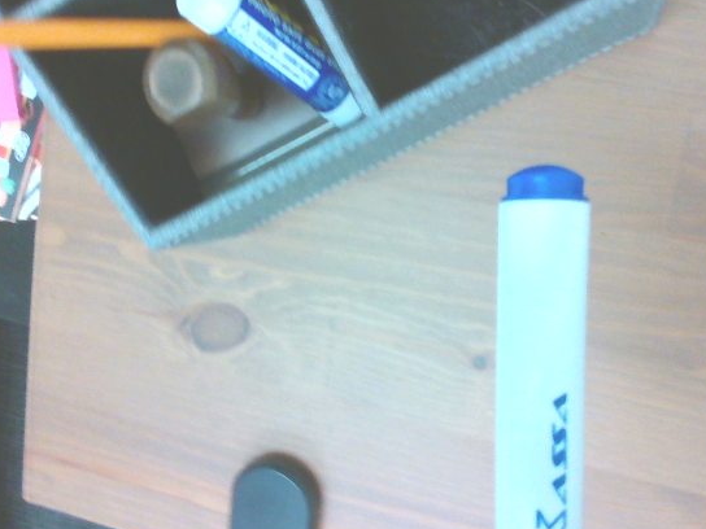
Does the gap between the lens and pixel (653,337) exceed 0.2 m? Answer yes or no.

yes

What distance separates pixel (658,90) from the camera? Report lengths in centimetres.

~27.4 cm

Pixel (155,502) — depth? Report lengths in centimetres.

~35.6 cm

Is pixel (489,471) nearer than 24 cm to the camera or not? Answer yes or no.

no

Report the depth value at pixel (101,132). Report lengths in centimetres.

~25.2 cm

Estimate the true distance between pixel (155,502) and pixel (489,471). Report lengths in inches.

~6.0 in

